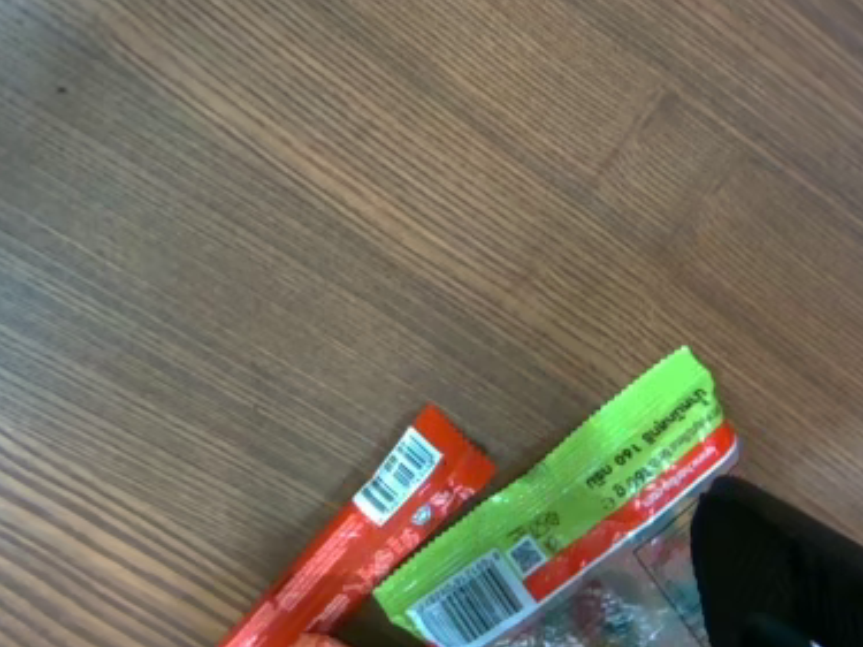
Quick one: lateral offset from the jaws to the pale green packet at (604,496) in cm?
right 10.1

What's the straight-line gap from fingertip to the barcode label at (408,463) in cm?
16.9

